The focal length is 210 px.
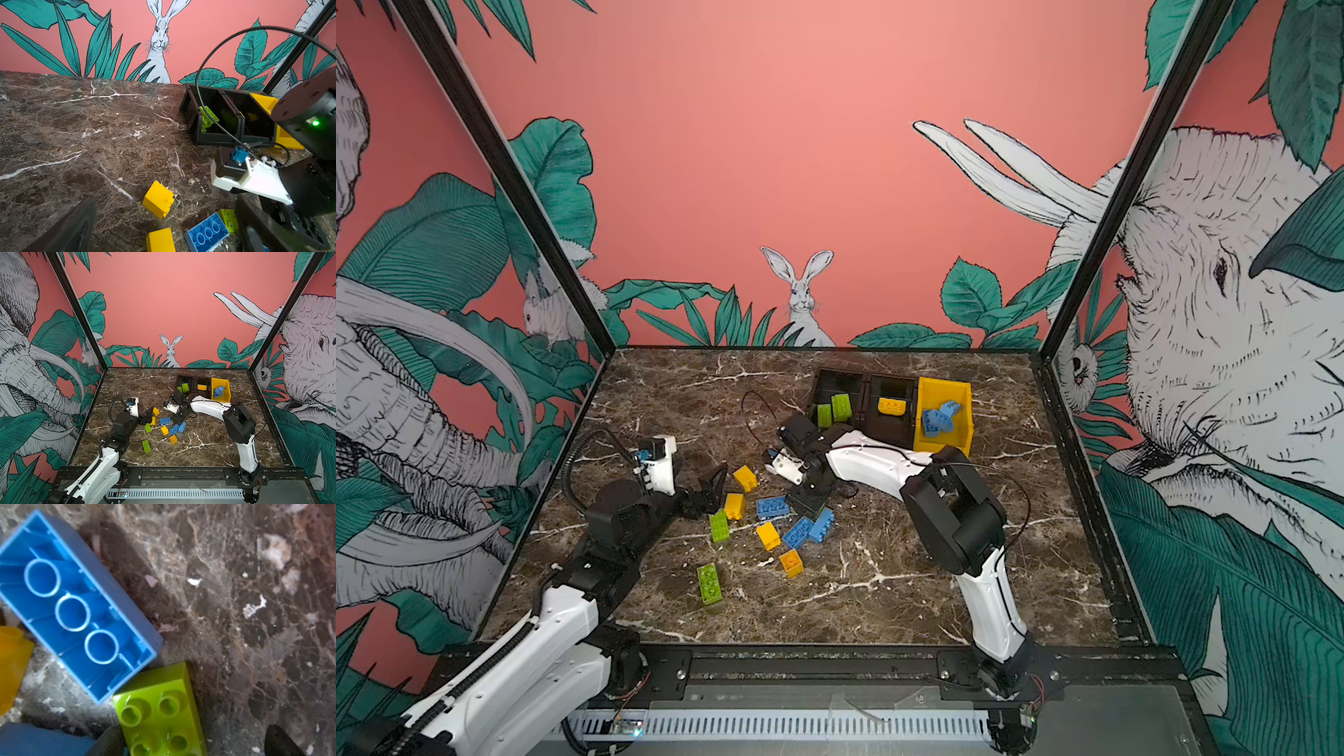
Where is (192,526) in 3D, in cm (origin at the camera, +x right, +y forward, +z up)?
(1.1, 9.2, 4.4)

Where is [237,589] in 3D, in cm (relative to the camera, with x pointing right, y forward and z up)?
(3.3, 9.5, 1.8)

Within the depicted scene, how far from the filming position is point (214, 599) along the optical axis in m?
0.10

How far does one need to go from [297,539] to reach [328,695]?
0.07 metres

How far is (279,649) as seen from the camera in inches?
3.88

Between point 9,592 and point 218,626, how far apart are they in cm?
8.6

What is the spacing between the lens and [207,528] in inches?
3.57

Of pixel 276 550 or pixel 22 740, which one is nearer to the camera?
pixel 276 550

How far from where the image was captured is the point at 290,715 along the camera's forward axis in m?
0.10

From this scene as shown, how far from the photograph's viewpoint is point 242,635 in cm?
9.9

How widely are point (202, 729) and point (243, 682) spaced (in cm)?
3.3

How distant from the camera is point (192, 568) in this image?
0.10m

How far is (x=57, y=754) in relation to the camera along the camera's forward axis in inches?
4.19

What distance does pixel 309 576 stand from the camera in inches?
3.51

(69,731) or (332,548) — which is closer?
(332,548)

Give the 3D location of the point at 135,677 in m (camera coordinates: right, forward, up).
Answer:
(-0.015, 0.104, -0.021)

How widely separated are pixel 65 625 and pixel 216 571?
6.6cm

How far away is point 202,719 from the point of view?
112 millimetres

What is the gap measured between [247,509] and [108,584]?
0.220 ft

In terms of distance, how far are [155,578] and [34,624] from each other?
5.1 centimetres

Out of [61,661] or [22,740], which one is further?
[22,740]
